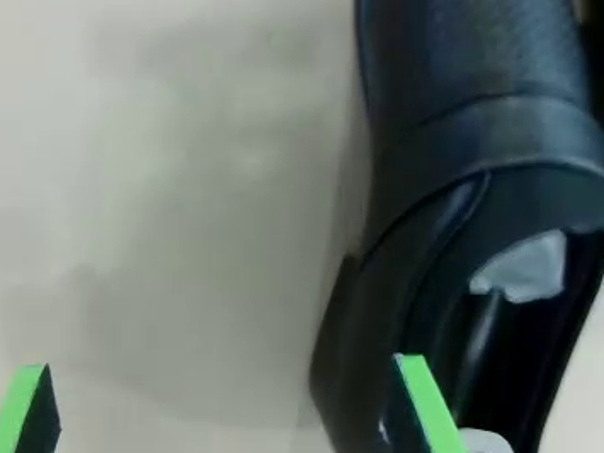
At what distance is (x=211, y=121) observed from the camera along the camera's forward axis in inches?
8.51

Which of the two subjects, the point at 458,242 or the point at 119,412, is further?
the point at 119,412

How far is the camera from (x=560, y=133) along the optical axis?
16.3 centimetres

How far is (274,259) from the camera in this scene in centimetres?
23.6

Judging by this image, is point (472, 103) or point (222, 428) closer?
point (472, 103)

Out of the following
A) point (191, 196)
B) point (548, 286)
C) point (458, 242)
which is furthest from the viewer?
point (191, 196)

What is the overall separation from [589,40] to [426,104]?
0.441 feet

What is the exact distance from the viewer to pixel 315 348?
24.8cm

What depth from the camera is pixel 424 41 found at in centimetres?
18.3

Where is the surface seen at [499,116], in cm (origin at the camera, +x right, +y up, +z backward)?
(5.5, 3.0, -16.4)

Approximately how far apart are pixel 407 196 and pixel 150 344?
4.54 inches

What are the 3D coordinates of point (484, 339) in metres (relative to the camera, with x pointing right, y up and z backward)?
(0.064, -0.039, -0.206)

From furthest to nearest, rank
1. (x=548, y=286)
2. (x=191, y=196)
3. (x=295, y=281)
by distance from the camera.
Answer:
(x=295, y=281) → (x=191, y=196) → (x=548, y=286)

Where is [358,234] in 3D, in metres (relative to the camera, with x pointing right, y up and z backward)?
(0.022, -0.003, -0.245)

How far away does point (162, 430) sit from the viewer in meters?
0.237

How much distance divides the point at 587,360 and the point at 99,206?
0.263 meters

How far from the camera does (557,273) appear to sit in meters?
0.192

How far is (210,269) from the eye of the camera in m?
0.228

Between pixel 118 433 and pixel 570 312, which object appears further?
pixel 118 433

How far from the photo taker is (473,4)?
0.178 meters

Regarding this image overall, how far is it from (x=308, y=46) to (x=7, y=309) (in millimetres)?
148

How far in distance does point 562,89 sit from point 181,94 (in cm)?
12.8

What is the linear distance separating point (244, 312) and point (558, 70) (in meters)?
0.144
